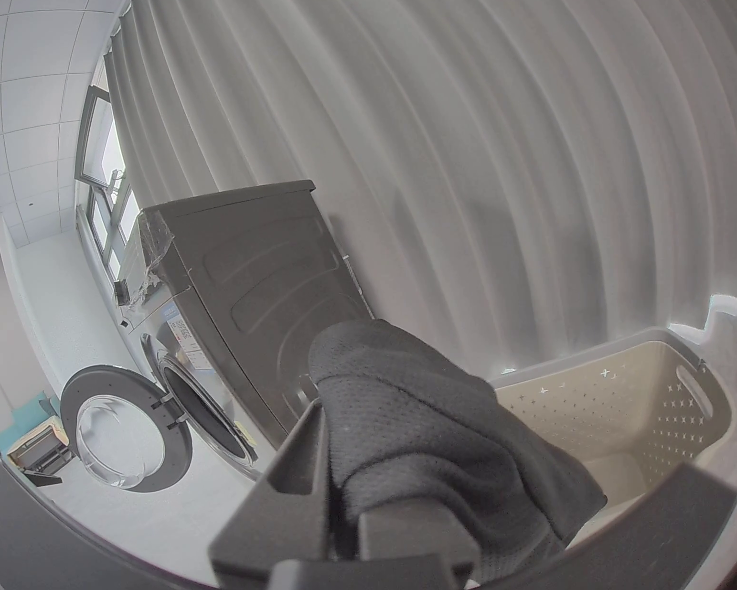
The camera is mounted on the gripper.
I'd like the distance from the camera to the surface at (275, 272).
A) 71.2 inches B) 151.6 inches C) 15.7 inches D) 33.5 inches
C

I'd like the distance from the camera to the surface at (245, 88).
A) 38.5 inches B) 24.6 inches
B

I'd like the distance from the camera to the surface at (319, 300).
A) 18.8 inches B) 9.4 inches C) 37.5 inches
A

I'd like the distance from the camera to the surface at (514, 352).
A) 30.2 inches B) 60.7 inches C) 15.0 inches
A

